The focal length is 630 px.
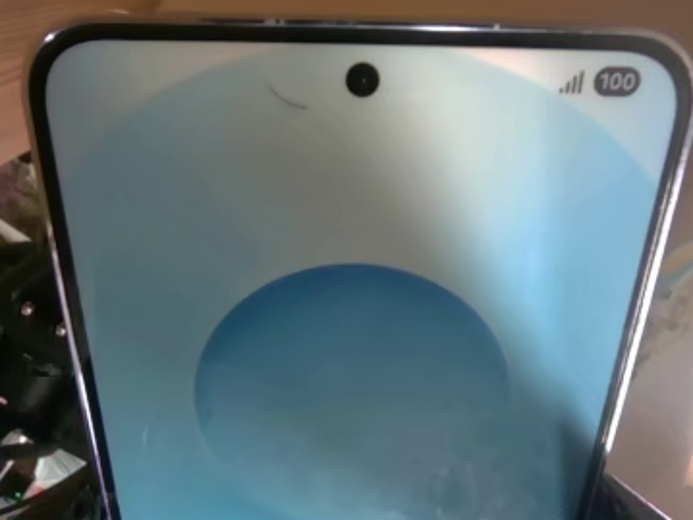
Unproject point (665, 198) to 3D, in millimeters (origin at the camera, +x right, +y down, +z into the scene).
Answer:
(36, -7, 71)

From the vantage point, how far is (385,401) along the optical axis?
81mm

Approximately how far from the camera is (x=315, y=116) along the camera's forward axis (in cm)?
6.8

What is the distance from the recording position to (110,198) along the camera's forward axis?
0.07 metres

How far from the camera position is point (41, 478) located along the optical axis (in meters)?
0.48

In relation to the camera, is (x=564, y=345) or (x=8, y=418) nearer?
(x=564, y=345)

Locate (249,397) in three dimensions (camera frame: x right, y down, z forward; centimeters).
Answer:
(-1.3, 1.8, 8.1)

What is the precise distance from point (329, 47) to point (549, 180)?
28mm

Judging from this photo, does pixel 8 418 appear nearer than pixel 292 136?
No

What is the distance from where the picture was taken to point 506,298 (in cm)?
7.6

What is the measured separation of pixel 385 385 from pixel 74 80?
0.167 ft

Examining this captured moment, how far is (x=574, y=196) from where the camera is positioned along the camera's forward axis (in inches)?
2.81

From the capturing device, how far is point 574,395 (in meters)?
0.08

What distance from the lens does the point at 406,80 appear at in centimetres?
6.7

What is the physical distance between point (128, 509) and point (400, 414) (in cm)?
4.2

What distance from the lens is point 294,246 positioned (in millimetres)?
74

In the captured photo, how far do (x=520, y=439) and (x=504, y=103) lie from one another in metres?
0.04

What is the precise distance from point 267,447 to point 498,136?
50 mm

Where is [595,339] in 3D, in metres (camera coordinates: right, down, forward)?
(0.031, 0.010, 0.078)

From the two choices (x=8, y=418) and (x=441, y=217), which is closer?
(x=441, y=217)
